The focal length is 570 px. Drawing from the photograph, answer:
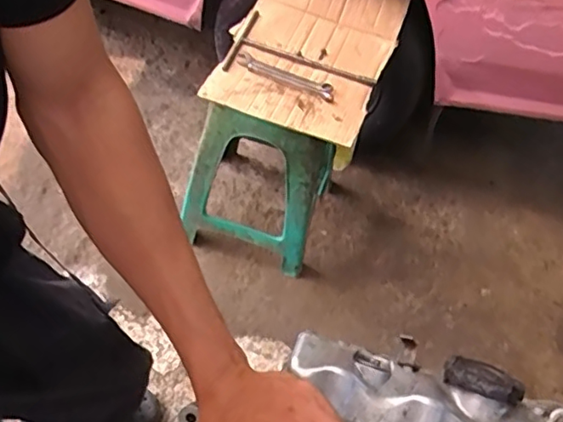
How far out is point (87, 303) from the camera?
714 mm

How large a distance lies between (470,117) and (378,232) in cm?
51.3

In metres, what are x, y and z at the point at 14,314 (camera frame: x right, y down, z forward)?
(-0.255, 0.098, 0.547)

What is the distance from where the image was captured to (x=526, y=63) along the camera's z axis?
3.931ft

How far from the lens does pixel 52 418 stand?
2.351ft

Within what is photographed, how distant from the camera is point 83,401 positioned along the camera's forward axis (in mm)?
721

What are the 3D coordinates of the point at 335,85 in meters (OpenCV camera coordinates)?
(0.108, -0.250, 1.144)

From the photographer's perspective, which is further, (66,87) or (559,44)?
(559,44)

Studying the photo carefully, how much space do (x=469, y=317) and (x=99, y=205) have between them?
3.940 feet

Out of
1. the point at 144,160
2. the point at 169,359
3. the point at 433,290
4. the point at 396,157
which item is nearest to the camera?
the point at 144,160

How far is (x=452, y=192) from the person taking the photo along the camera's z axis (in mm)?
1651

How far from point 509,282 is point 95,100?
1350mm

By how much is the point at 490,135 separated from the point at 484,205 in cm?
23.2

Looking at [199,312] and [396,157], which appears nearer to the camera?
[199,312]

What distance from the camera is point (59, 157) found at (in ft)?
1.295

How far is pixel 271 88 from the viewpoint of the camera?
3.671 ft

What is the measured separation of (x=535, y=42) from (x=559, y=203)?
2.212ft

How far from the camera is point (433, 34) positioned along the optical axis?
122.4cm

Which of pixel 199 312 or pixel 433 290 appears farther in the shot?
pixel 433 290

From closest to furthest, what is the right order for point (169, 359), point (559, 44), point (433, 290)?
point (559, 44)
point (169, 359)
point (433, 290)

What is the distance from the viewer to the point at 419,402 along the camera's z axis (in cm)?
44.9

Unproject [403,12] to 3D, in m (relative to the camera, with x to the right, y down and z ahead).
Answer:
(0.257, -0.419, 1.211)

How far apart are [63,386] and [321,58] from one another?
2.661 ft
